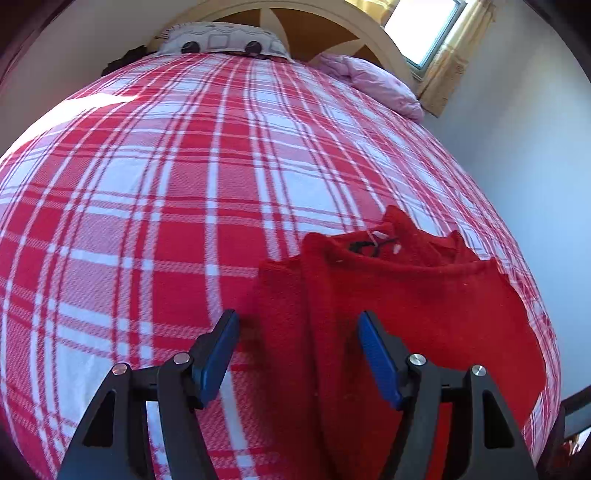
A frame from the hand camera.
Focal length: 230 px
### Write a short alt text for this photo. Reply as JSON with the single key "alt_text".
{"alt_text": "Two black robot grippers in front of a bed with a red garment lying on it"}

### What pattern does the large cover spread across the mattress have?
Red and white plaid

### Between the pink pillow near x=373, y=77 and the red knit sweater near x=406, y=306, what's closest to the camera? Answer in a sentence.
The red knit sweater is closer.

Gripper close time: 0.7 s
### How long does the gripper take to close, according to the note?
The gripper takes 0.7 s to close.

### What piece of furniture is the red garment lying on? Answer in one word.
Bed

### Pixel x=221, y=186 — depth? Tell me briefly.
About 7 in from the camera.

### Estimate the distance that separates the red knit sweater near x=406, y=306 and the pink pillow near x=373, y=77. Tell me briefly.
approx 45 in

